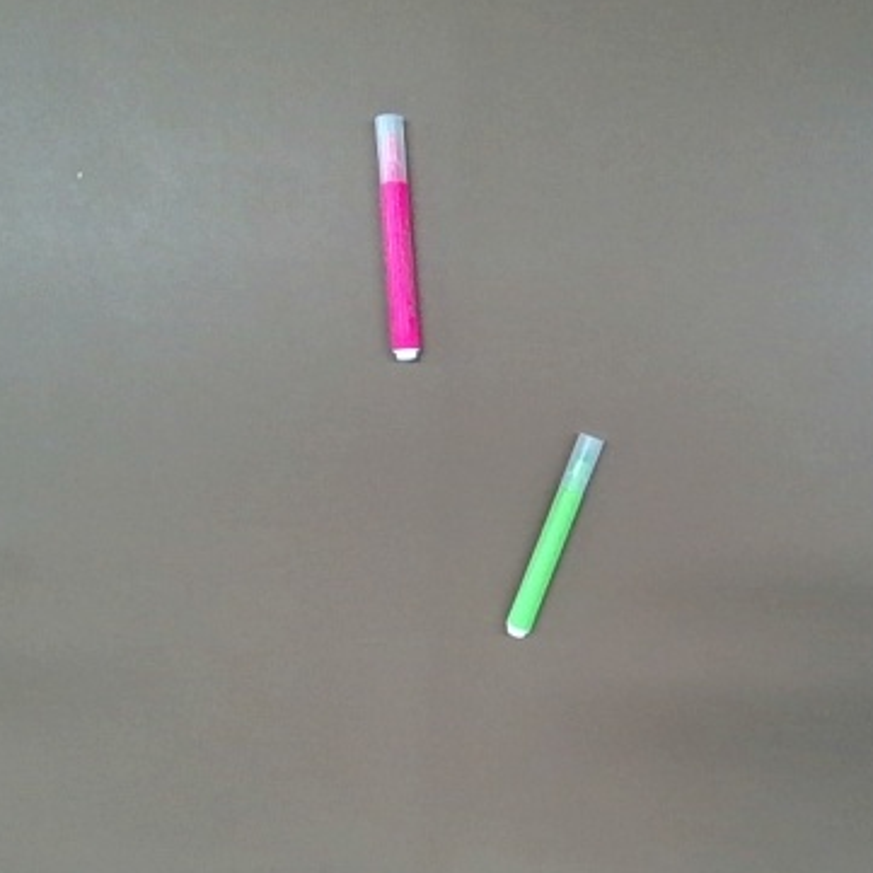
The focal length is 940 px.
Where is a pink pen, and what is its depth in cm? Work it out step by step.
Position in the image: (390, 124)
Endpoints: (388, 114), (407, 360)
Size in pixels = sqrt((407 - 388)**2 + (360 - 114)**2) = 247 px
Real size ~ 13.5 cm
Distance from the camera = focal length * real size / size in pixels = 940 * 13.5 / 247 = 51.4 cm
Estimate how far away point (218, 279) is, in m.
0.543
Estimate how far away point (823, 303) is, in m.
0.547
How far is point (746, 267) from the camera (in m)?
0.542
